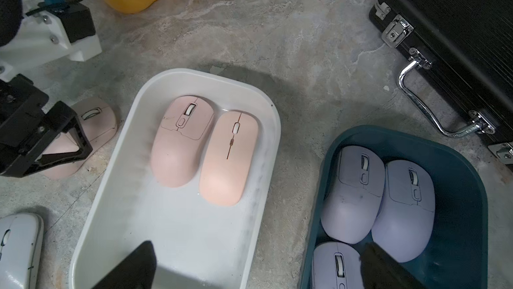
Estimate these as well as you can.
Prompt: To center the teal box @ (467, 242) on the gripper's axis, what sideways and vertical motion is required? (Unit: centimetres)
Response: 22.0 centimetres right / 11.1 centimetres down.

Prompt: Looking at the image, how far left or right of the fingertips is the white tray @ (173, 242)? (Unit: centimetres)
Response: 9.8 centimetres left.

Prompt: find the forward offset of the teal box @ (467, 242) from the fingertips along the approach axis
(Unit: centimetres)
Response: 9.6 centimetres.

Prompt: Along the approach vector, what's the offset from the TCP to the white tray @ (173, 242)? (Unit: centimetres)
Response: 12.2 centimetres.

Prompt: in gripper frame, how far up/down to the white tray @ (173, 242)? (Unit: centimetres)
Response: 14.7 centimetres down.

